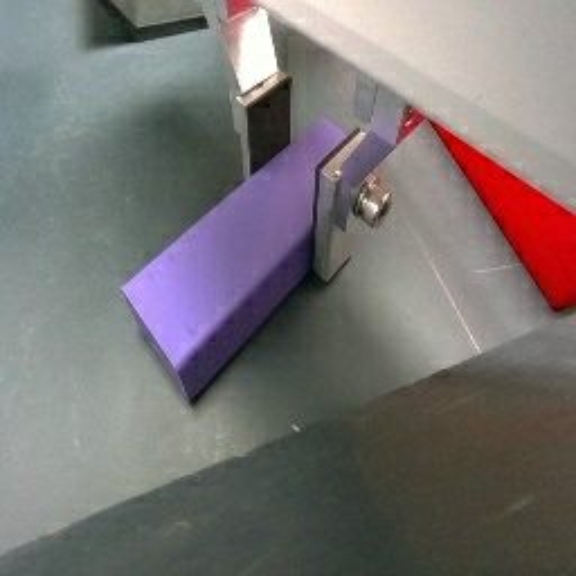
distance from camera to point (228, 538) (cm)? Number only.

7.6

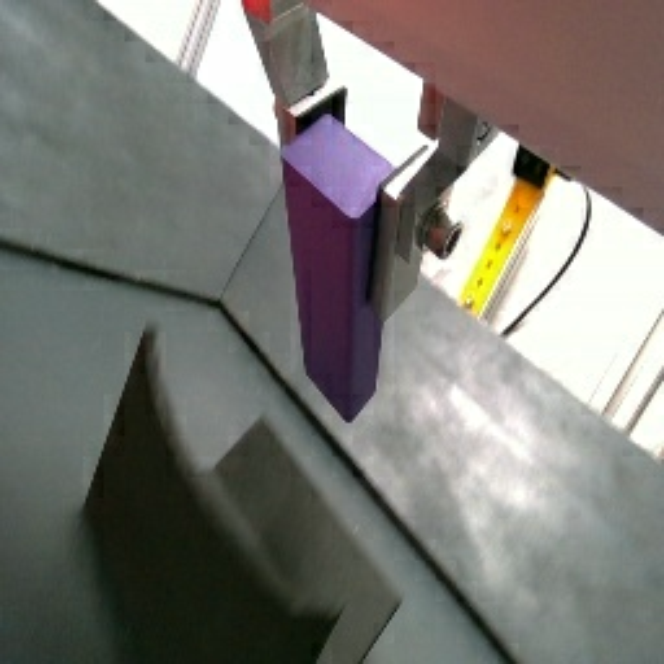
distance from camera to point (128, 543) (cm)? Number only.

17.2

